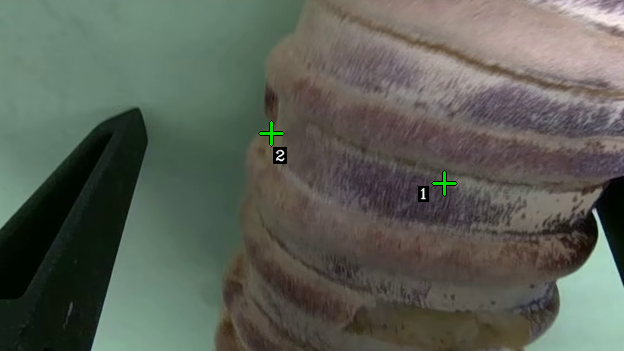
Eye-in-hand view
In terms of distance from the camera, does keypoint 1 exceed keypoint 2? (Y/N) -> N
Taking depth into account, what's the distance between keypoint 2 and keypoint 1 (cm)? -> 3.6 centimetres
